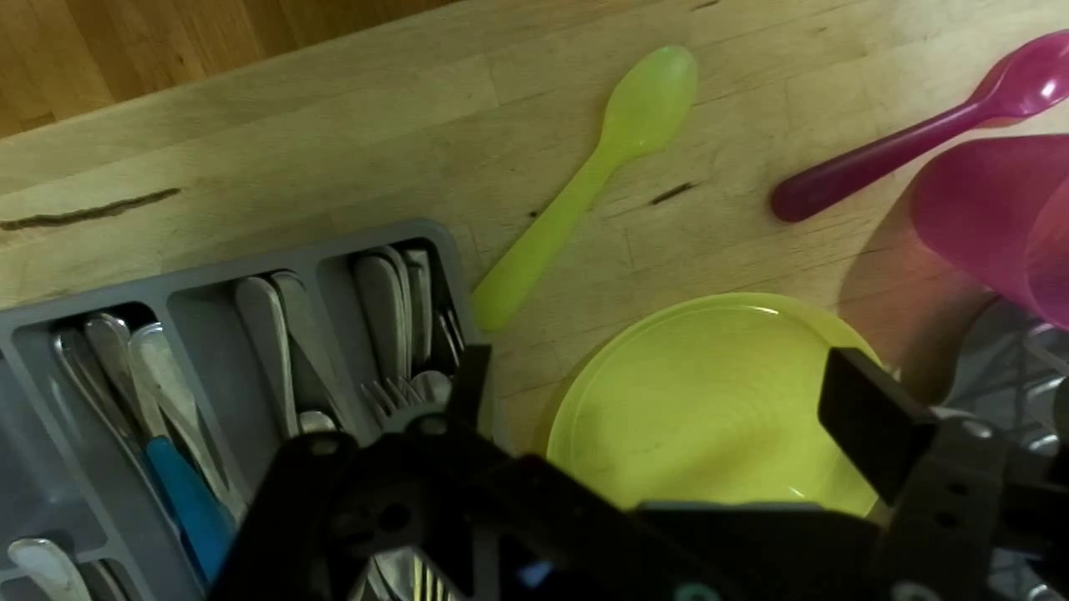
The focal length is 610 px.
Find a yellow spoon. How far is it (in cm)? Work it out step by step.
Position in the image: (576, 200)
Opposite edges: (492, 331), (687, 50)
Size in the image = √((687 - 492)² + (331 - 50)²) = 342 px
True size ≈ 15.8 cm
Depth = focal length · true size / size in the image = 610 · 15.8 / 342 = 28.2 cm
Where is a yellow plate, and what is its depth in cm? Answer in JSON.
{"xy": [701, 401], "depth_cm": 33.1}
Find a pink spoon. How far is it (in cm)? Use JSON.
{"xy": [885, 163], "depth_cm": 29.0}
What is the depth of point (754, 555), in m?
0.086
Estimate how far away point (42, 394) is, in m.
0.262
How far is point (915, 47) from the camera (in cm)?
27.7
